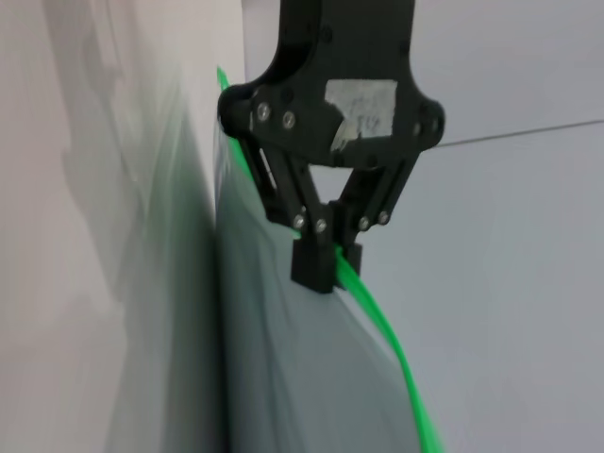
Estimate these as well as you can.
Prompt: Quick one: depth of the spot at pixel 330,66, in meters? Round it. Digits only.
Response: 0.15

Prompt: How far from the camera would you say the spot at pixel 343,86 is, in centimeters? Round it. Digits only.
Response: 15

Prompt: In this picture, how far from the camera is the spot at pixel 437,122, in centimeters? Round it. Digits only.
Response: 16

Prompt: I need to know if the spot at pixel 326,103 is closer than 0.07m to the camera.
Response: no

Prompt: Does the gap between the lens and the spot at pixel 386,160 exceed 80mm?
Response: yes

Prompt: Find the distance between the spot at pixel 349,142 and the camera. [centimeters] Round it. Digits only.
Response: 15

